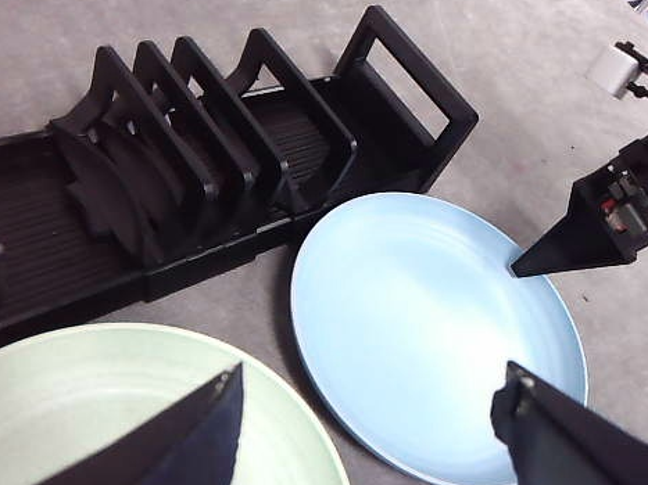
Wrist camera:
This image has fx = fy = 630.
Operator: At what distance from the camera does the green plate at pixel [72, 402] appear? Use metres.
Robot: Close to 0.295 metres.
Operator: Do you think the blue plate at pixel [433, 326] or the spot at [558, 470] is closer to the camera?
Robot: The spot at [558, 470] is nearer.
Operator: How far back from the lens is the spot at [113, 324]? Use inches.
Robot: Roughly 12.0 inches from the viewpoint.
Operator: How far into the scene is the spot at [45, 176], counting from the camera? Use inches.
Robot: Roughly 14.3 inches.
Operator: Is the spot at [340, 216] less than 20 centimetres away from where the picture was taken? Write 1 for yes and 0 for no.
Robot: 0
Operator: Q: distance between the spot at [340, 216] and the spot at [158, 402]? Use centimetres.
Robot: roughly 15.7 centimetres
